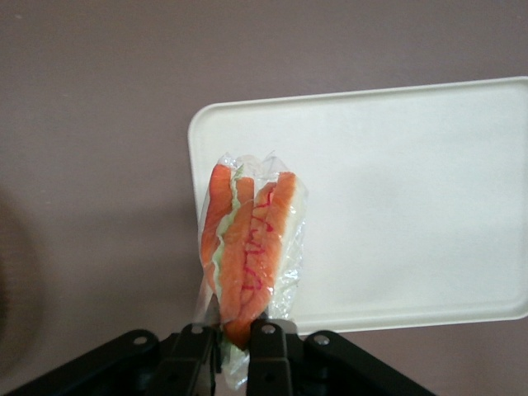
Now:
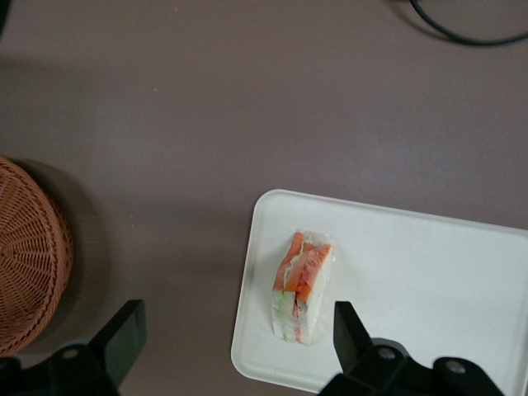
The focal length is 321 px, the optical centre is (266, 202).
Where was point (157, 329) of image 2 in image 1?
[116, 315]
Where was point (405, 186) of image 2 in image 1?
[363, 60]
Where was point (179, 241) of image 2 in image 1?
[110, 203]
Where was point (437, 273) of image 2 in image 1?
[423, 156]
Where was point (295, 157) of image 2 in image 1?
[222, 60]
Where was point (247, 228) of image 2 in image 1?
[189, 165]
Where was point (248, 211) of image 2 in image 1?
[184, 143]
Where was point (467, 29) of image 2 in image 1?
out of view
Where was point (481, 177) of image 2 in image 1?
[449, 26]
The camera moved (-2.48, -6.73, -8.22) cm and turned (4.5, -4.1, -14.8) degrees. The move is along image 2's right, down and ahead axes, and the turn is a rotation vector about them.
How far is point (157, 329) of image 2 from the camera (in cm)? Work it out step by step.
Same point in image 1: (116, 315)
Lens distortion: small
Corrected for the turn = (116, 315) rotated by (-4.5, 4.1, 14.8) degrees = (113, 300)
Disparity in x = 113 - 157 = -44 px
Pixels from centre = 113 - 266 = -153 px
Depth = (focal length · move right - pixels from centre · move ahead) / disparity = (321 · (-2.48) - (-153) · (-8.22)) / (-44) = (-796.08 - 1257.66) / (-44) = -2053.74 / (-44) = 46.7 cm
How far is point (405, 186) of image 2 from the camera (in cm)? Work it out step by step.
Same point in image 1: (363, 60)
Lens distortion: small
Corrected for the turn = (363, 60) rotated by (-4.5, 4.1, 14.8) degrees = (416, 117)
Disparity in y = 117 - 186 = -69 px
Pixels from centre = 117 - 202 = -85 px
Depth = (focal length · move down - pixels from centre · move ahead) / disparity = (321 · (-6.73) - (-85) · (-8.22)) / (-69) = (-2160.33 - 698.7) / (-69) = -2859.03 / (-69) = 41.4 cm
